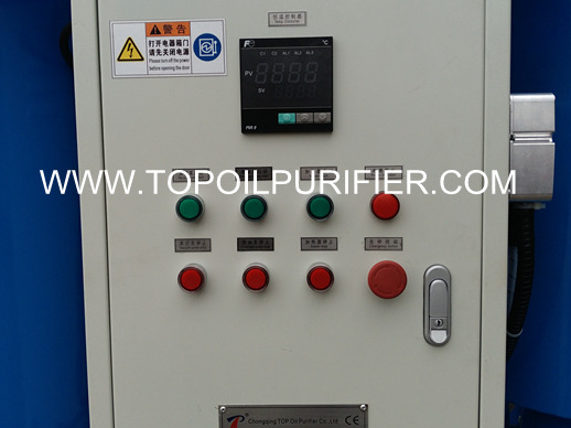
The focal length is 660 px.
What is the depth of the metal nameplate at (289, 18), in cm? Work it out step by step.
Opposite edges: (267, 19), (307, 18)
True span ≈ 4.1 cm
Apparent span = √((307 − 267)² + (19 − 18)²) = 40 px
Depth = focal length × true span ÷ apparent span = 660 × 4.1 ÷ 40 = 67.6 cm
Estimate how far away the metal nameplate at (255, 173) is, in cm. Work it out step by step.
Opposite edges: (235, 172), (272, 172)
True span ≈ 3.9 cm
Apparent span = 272 − 235 = 37 px
Depth = focal length × true span ÷ apparent span = 660 × 3.9 ÷ 37 = 69.6 cm
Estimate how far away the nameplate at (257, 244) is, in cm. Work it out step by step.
Opposite edges: (236, 244), (274, 244)
True span ≈ 4.0 cm
Apparent span = 274 − 236 = 38 px
Depth = focal length × true span ÷ apparent span = 660 × 4.0 ÷ 38 = 69.5 cm
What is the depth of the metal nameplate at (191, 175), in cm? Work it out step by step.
Opposite edges: (171, 176), (210, 175)
True span ≈ 4.2 cm
Apparent span = √((210 − 171)² + (176 − 175)²) = 39 px
Depth = focal length × true span ÷ apparent span = 660 × 4.2 ÷ 39 = 71.1 cm
